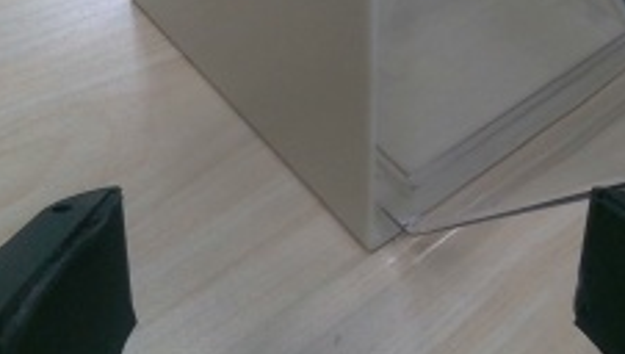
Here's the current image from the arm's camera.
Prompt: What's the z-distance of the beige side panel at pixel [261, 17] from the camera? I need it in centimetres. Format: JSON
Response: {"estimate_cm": 14.3}

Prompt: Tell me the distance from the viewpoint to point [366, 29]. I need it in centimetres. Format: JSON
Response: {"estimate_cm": 11.4}

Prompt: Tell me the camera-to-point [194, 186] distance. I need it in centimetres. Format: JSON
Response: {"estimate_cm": 16.3}

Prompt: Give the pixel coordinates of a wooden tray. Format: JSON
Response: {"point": null}

